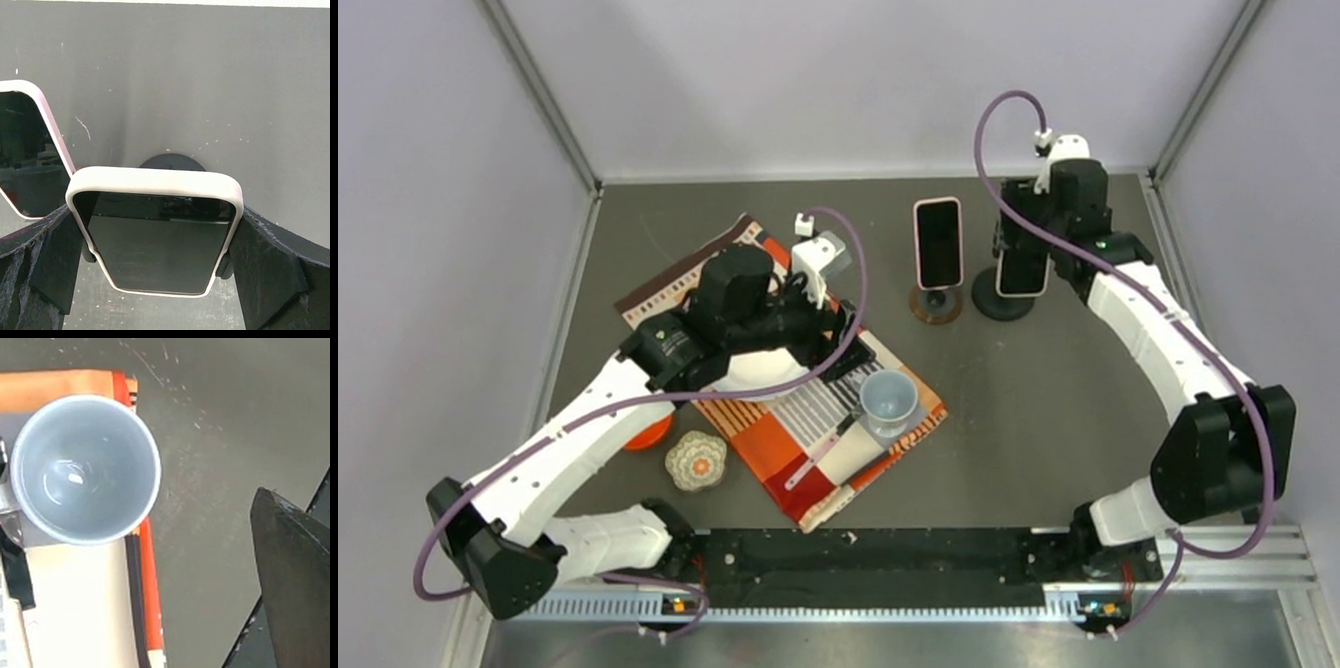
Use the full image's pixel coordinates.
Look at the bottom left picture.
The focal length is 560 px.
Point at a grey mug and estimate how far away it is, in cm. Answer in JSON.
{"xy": [85, 471], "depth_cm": 38.3}
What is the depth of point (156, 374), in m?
0.445
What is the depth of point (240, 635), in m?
0.420
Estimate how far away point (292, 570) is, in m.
0.112
